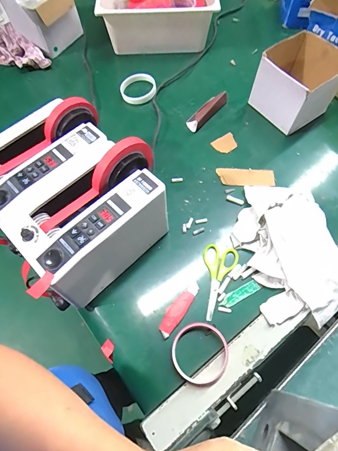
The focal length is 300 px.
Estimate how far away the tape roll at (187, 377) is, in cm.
44.7
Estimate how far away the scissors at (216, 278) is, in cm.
51.3
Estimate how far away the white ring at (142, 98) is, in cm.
69.9
